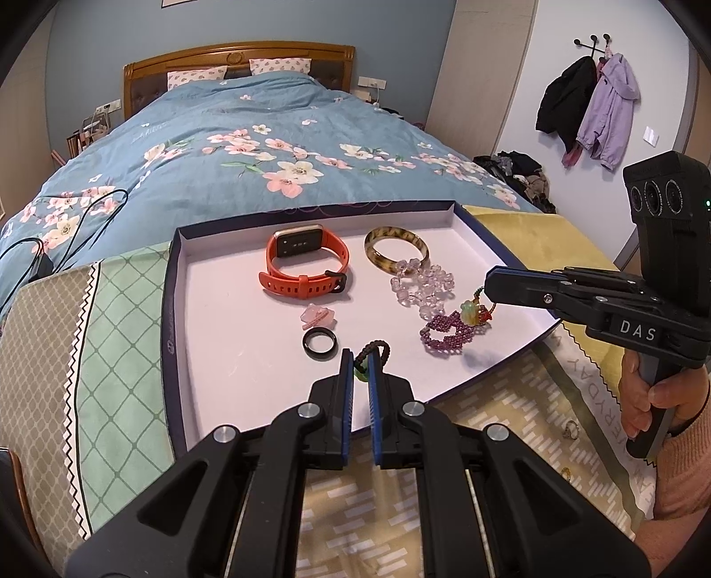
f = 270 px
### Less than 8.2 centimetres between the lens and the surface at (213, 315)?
No.

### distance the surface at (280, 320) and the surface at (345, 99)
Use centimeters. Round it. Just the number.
171

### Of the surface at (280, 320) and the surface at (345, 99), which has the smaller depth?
surface at (280, 320)

